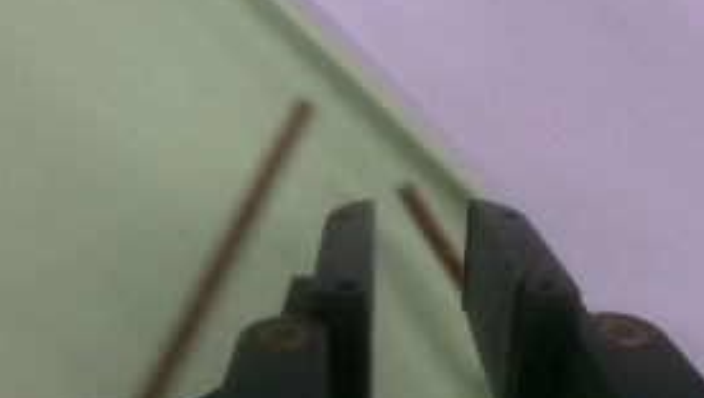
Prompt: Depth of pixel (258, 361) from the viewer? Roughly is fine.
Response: 0.06 m.

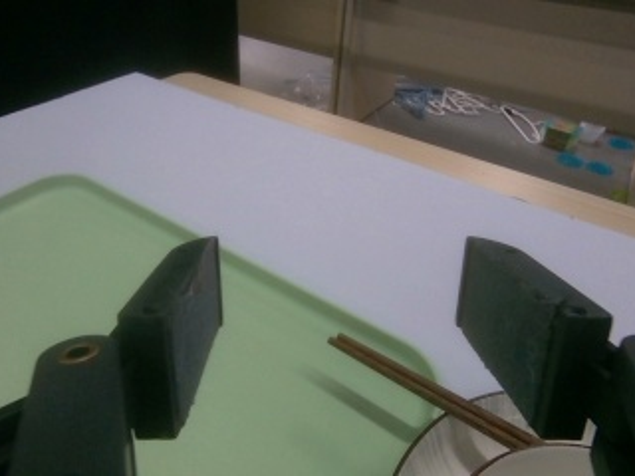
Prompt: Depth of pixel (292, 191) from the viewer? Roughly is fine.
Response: 0.38 m.

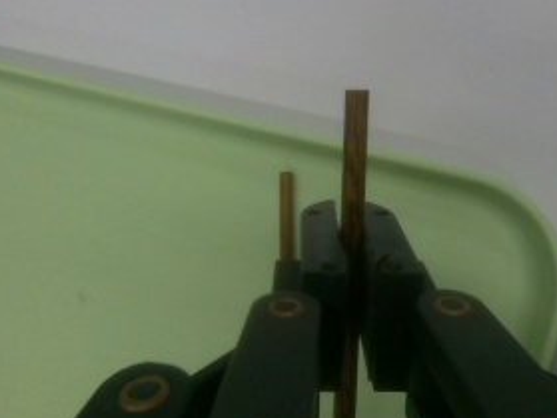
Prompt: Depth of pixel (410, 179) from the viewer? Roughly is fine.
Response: 0.13 m.

